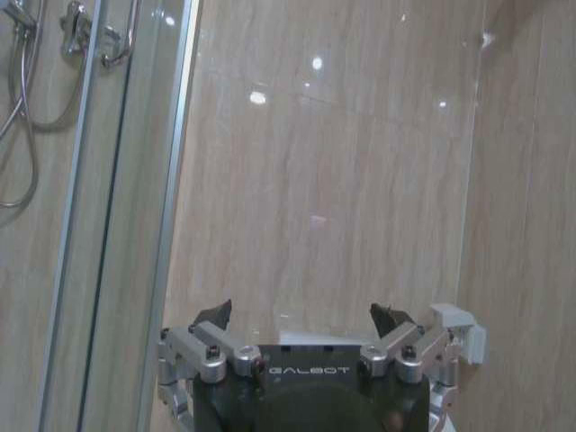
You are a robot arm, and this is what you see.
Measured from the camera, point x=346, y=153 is 85.2 centimetres away.
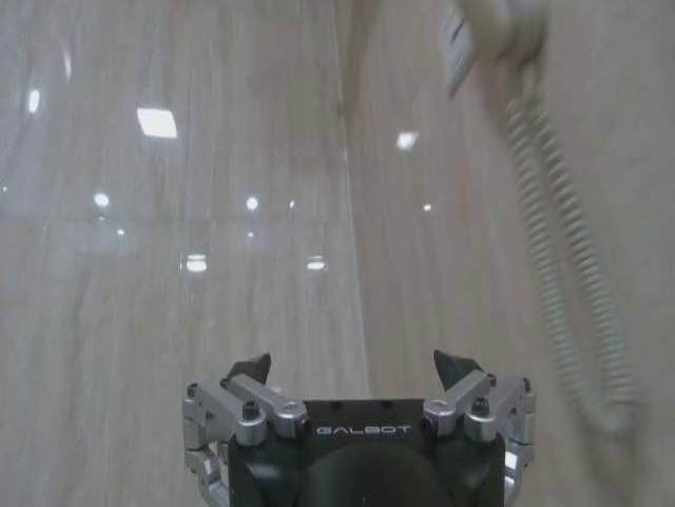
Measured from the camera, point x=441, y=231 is 43.0 centimetres away.
